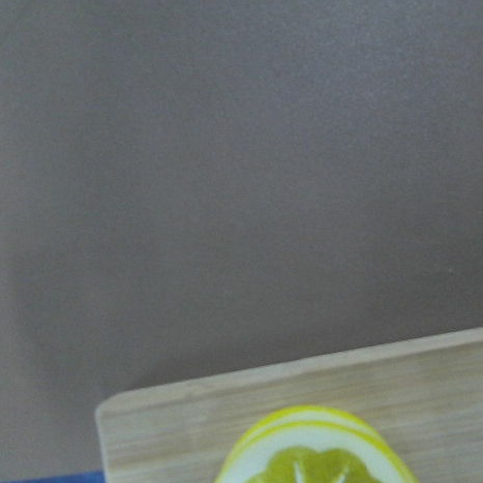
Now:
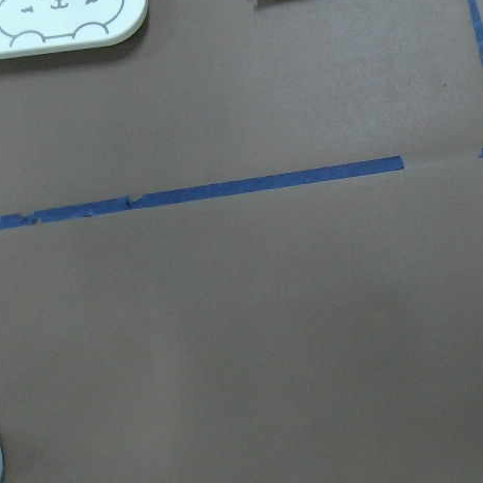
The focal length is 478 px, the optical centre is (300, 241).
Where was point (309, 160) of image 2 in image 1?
out of view
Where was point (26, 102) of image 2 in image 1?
out of view
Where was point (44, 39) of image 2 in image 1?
out of view
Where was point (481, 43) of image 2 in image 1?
out of view
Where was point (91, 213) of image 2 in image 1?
out of view
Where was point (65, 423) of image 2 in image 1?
out of view
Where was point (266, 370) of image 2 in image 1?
out of view
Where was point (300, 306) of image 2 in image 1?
out of view
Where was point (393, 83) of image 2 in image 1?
out of view
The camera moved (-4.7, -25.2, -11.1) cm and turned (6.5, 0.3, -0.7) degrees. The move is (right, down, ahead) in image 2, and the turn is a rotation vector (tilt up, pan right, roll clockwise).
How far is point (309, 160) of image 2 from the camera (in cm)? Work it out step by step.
In image 1: out of view, so can't triangulate
Estimated depth ≈ 33.6 cm
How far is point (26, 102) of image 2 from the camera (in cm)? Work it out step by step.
In image 1: out of view, so can't triangulate
Estimated depth ≈ 35.9 cm
